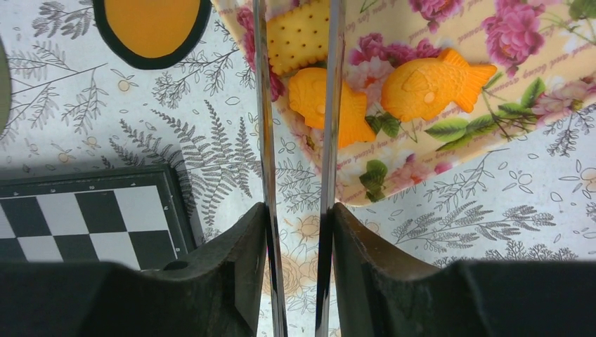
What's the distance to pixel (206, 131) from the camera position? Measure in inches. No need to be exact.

9 in.

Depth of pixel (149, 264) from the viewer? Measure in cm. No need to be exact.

24 cm.

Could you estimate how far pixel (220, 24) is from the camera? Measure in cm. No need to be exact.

20 cm.

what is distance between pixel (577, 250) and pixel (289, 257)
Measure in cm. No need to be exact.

20 cm.

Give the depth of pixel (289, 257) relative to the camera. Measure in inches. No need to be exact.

10 in.

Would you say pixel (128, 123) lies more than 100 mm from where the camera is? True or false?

True.

